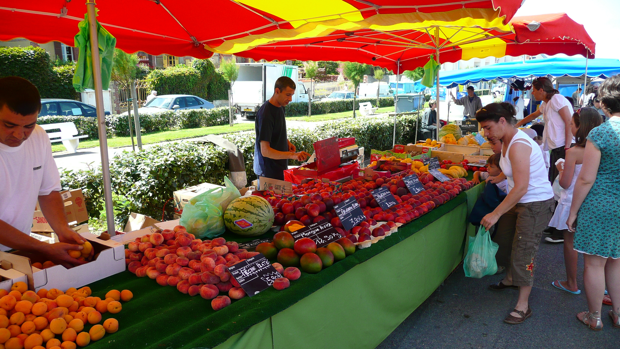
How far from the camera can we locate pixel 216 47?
4258mm

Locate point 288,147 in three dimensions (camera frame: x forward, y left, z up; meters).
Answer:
(4.16, 0.24, 0.29)

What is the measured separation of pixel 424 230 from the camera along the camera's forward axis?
8.95 ft

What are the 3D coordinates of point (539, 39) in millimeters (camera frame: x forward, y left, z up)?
(4902, -3005, 1760)

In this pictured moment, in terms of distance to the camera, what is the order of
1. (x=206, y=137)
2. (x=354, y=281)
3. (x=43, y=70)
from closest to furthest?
(x=354, y=281) < (x=206, y=137) < (x=43, y=70)

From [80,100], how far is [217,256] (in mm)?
21826

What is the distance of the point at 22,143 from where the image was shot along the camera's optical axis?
1950 mm

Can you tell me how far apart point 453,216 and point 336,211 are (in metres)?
1.49

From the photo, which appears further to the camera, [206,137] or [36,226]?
[206,137]

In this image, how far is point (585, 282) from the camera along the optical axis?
2.82m

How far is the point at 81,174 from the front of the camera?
4422 mm

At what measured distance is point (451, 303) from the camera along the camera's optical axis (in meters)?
3.33

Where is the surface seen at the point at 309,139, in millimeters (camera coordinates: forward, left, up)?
(8102, 10, 763)

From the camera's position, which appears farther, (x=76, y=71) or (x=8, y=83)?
(x=76, y=71)

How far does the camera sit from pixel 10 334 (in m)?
1.23

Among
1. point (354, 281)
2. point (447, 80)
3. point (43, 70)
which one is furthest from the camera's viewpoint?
point (43, 70)

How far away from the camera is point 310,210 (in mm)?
2430

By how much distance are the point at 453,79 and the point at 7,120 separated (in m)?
12.4

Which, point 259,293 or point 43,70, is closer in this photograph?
point 259,293

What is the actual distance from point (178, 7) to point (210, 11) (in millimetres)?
296

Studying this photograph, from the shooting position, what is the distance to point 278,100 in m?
3.79

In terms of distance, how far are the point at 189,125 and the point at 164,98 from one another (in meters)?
1.97

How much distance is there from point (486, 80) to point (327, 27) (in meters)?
11.8
